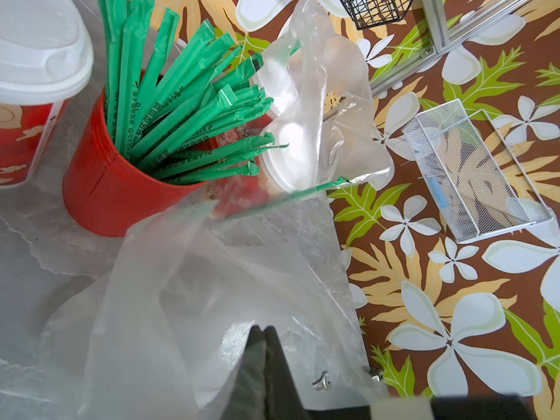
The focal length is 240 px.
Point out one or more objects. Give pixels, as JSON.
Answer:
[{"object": "open plastic bag", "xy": [218, 291]}]

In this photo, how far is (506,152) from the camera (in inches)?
21.79

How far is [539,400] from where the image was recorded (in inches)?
19.54

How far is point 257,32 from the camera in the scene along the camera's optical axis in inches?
19.64

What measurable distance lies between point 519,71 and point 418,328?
23.47 inches

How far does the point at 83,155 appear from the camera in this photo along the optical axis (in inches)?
7.29

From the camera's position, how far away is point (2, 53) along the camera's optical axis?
10.0 centimetres

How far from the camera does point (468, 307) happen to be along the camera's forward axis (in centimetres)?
57.3

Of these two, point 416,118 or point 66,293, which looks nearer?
point 66,293

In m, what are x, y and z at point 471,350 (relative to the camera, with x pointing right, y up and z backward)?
(0.422, -0.294, -0.564)

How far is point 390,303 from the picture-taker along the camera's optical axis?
2.222ft

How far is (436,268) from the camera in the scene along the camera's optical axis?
616 millimetres

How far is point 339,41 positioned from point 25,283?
1.363 feet

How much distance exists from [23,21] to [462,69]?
0.810 meters

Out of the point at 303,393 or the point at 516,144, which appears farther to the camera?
the point at 516,144

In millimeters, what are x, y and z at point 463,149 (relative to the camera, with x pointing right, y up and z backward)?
(436, 135, -601)

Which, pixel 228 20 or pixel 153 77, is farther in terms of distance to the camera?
pixel 228 20

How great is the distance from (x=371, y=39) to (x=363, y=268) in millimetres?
571
